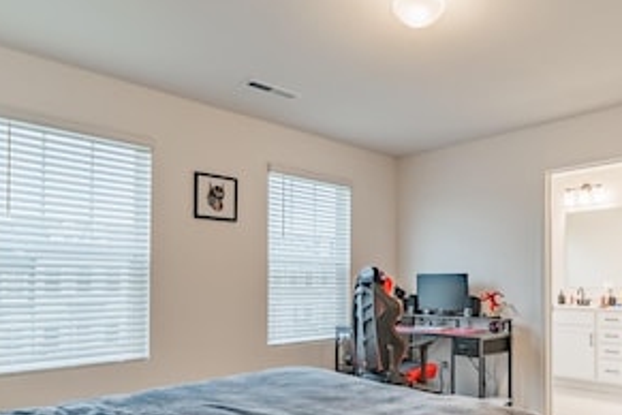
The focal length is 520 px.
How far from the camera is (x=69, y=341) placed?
3.35 m

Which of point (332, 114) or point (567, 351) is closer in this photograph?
point (332, 114)

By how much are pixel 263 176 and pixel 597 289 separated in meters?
4.14

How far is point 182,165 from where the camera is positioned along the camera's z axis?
396 cm

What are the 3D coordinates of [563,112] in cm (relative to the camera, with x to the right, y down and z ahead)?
(196, -72, 388)

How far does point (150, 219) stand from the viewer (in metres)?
3.77

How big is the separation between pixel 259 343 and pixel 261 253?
723mm

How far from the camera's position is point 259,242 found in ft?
14.0

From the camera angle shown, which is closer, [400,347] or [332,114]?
[400,347]

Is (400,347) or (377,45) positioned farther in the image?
(400,347)

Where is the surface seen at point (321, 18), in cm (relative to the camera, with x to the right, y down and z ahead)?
(9, -91, 276)

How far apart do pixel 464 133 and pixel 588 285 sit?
2.79 metres

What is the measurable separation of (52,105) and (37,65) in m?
0.23

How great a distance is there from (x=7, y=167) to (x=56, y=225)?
15.6 inches

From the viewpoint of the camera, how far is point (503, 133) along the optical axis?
4.46 meters

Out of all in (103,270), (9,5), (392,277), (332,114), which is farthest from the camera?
(392,277)

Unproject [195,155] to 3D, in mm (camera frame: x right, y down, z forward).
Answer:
(-792, -339, 4030)

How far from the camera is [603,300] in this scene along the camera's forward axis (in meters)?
5.45

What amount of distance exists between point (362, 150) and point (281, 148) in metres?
0.97

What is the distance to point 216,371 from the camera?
12.8 ft

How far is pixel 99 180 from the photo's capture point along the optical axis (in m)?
3.60

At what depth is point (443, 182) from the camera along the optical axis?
16.1 ft

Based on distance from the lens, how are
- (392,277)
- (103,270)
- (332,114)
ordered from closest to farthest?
(103,270)
(332,114)
(392,277)
